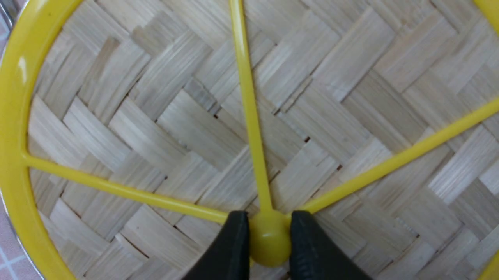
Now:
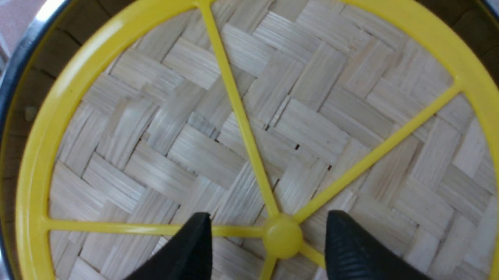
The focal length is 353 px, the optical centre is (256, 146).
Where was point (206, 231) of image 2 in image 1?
on the gripper
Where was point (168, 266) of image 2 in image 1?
on the gripper
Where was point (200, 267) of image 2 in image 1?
on the gripper
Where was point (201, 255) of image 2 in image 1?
on the gripper
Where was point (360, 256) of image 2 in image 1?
on the gripper
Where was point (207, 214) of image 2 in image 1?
on the gripper
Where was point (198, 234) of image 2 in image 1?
on the gripper
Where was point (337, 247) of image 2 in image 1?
on the gripper
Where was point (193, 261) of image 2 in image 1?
on the gripper
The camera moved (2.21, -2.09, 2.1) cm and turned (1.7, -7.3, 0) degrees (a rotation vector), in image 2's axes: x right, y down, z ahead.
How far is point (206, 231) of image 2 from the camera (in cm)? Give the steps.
Match in image 1: it moves with the camera, so can't triangulate
Estimated depth ≈ 10.6 cm
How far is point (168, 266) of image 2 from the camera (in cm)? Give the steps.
Match in image 1: it moves with the camera, so can't triangulate
Estimated depth ≈ 8.3 cm
